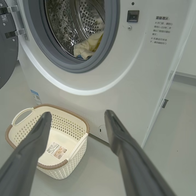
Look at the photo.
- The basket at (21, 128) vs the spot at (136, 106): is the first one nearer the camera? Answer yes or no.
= no
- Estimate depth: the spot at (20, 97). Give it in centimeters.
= 84.4
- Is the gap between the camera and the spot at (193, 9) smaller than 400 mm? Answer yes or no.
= yes
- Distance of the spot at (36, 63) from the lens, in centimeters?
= 51.6
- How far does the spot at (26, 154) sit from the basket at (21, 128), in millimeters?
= 529
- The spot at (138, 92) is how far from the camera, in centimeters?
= 34.4
